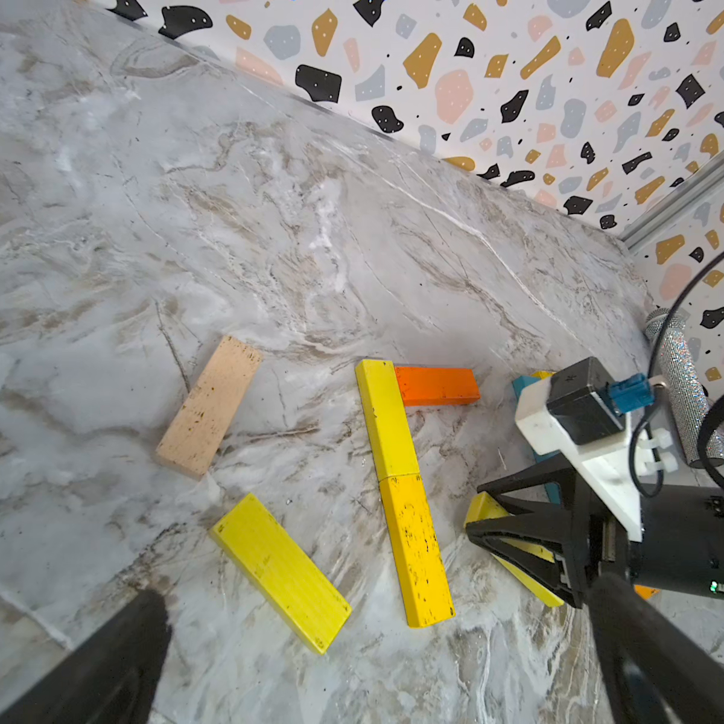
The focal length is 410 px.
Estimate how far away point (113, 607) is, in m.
0.199
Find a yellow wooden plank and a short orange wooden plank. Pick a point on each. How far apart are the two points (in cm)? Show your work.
Yellow wooden plank: at (251, 536), depth ~ 23.1 cm
Short orange wooden plank: at (428, 385), depth ~ 34.5 cm
Gap in the image plane ~ 14.1 cm
Depth gap = 34.5 - 23.1 = 11.4 cm
Distance = sqrt(gap in the image plane**2 + depth gap**2) = sqrt(14.1**2 + 11.4**2) = 18.1 cm
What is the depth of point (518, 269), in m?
0.531
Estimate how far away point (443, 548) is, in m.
0.300
